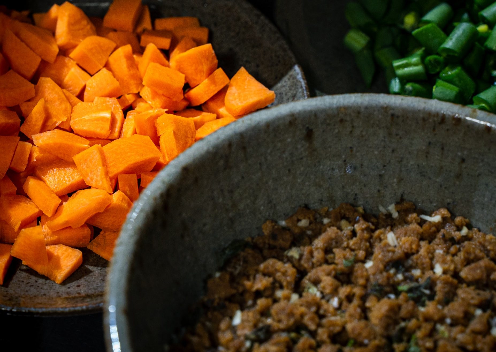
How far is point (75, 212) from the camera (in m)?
0.43
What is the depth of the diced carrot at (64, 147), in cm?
44.4
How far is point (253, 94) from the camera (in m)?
0.47
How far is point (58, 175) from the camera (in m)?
0.44
